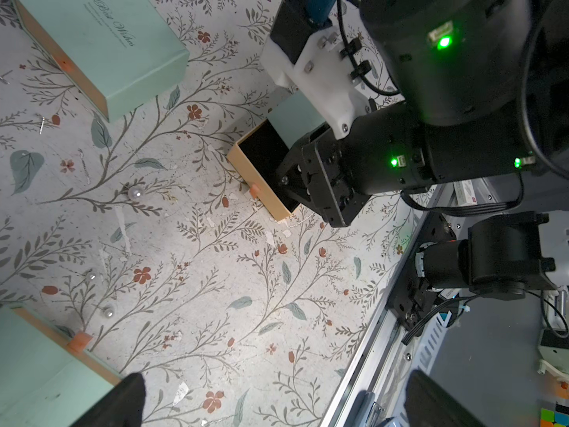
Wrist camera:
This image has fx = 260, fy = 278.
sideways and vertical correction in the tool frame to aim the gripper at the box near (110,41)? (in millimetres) 131mm to the left, 122mm up
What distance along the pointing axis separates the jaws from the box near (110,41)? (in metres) 0.193m
